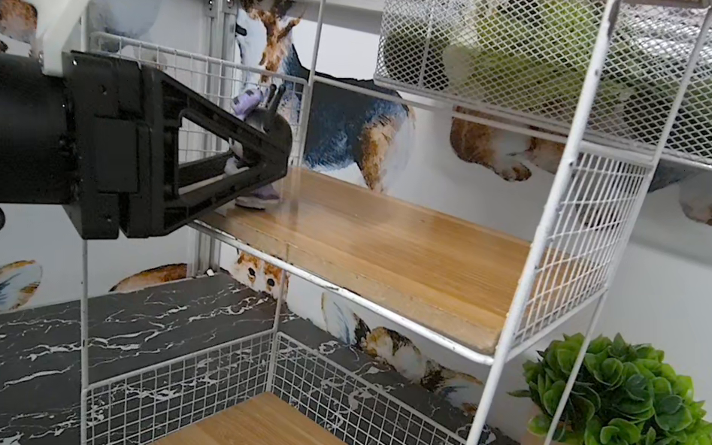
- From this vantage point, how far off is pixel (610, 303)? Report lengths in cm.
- Pixel (610, 303) sits about 51.7 cm away.
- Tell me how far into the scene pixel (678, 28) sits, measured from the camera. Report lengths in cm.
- Somewhere near 38.3 cm.
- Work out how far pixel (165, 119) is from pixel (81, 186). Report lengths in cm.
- I'd say 4.2 cm.
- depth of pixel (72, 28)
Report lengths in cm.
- 22.1 cm from the camera.
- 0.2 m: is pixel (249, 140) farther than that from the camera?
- yes
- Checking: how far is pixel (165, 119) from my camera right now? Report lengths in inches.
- The depth is 9.0 in.
